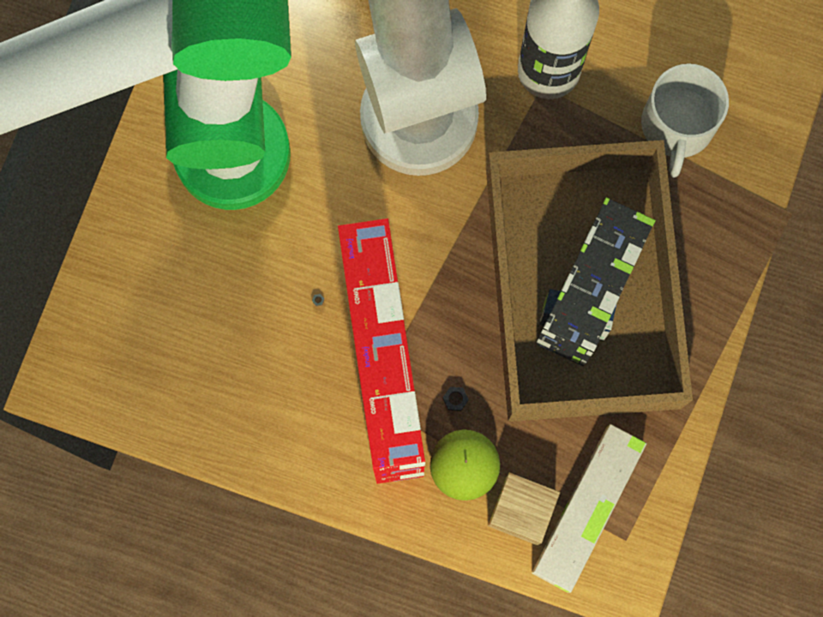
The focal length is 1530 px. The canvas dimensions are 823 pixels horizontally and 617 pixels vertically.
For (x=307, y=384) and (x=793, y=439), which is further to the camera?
(x=793, y=439)

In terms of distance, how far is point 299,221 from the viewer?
1.812m

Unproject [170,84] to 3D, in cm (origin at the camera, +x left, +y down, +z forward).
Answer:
(25.4, -23.6, 161.8)

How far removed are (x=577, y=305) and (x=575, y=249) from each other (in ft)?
0.455

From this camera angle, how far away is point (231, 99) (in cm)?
152.3

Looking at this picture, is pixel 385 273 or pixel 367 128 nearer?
pixel 385 273

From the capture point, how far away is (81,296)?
179.4 cm

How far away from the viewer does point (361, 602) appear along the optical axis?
2.377 meters

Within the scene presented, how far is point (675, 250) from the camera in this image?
67.98 inches

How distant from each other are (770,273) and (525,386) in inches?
33.59

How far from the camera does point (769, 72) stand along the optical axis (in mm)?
1849

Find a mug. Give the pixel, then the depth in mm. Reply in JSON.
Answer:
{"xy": [685, 111], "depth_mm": 1833}

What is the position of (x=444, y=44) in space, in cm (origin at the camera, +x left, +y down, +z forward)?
(-3.4, -27.4, 159.2)

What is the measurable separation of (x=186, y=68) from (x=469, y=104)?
39.0 centimetres

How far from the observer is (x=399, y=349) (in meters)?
1.589

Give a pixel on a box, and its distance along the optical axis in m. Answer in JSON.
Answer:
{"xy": [596, 282], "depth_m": 1.684}

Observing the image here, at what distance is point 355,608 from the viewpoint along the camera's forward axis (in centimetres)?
237.5

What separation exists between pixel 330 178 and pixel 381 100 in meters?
0.222
